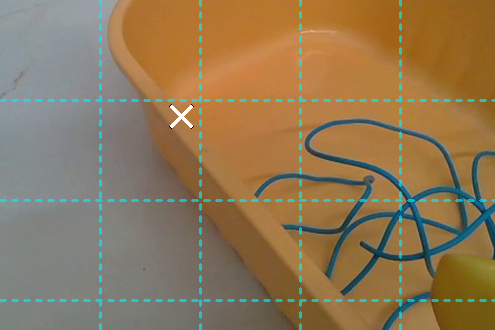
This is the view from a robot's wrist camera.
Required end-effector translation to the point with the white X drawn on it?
Left: 0.009 metres, up: 0.014 metres, forward: 0.050 metres
